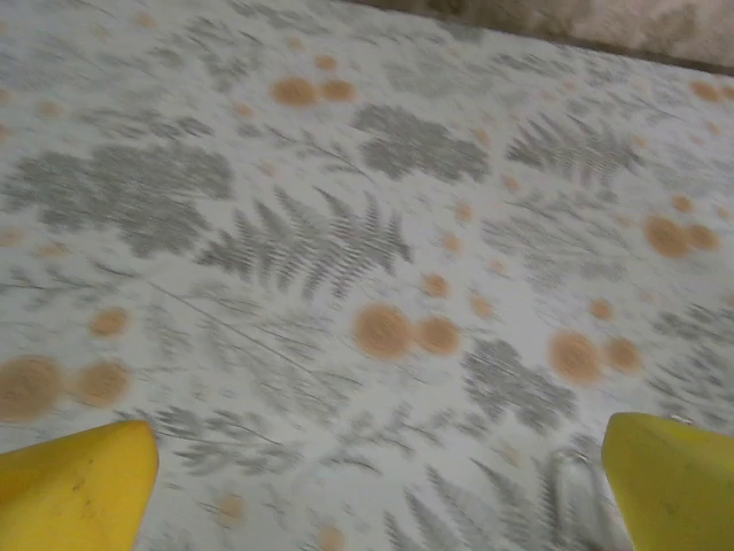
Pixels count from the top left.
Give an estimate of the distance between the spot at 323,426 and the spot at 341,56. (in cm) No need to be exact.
about 35 cm
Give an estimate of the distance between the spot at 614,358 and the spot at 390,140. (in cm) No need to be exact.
about 26 cm
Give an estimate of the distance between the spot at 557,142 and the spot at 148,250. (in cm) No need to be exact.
about 38 cm
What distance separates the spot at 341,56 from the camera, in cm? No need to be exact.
about 44 cm
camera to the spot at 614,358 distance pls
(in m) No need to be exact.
about 0.34 m
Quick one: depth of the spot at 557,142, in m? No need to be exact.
about 0.44 m
